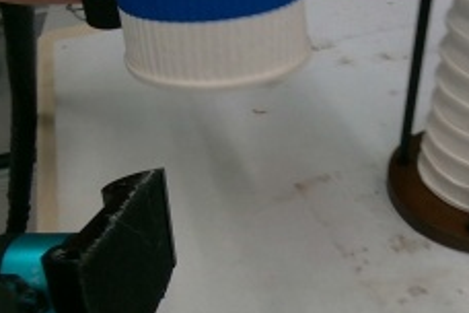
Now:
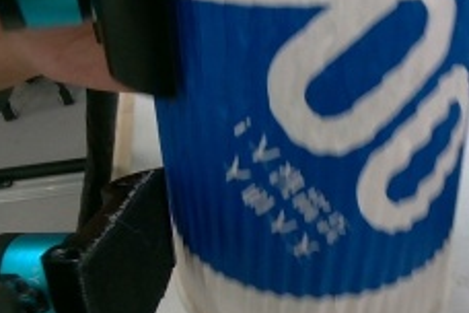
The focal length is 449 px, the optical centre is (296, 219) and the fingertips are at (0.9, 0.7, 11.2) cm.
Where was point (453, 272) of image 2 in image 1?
[352, 193]
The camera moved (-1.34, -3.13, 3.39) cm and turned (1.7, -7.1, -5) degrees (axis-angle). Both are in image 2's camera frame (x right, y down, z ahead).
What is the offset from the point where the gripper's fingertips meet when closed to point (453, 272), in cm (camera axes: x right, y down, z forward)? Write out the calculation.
In image 1: (352, 193)
Lens distortion: small
Corrected for the turn = (352, 193) rotated by (-1.7, 7.1, 5) degrees = (411, 213)
Disparity in y = 213 − 272 = -59 px
Pixels from centre = 213 − 219 = -6 px
Depth = (focal length × move down − pixels from centre × move ahead) ÷ disparity = (449 × (-3.13) − (-6) × 3.39) ÷ (-59) = (-1405.37 − (-20.34)) ÷ (-59) = -1385.03 ÷ (-59) = 23.5 cm
Right of the camera = (x − centre x) × depth ÷ focal length = (453 − 296) × 23.5 ÷ 449 = 8.2 cm
Down from the camera = (y − centre y) × depth ÷ focal length = (272 − 219) × 23.5 ÷ 449 = 2.8 cm
Offset = (right, down, depth) − fingertips = (8.2, 2.8, 23.5) − (0.9, 0.7, 11.2) = (7.3, 2.1, 12.3) cm
Would the fingertips close on that exact spot? no
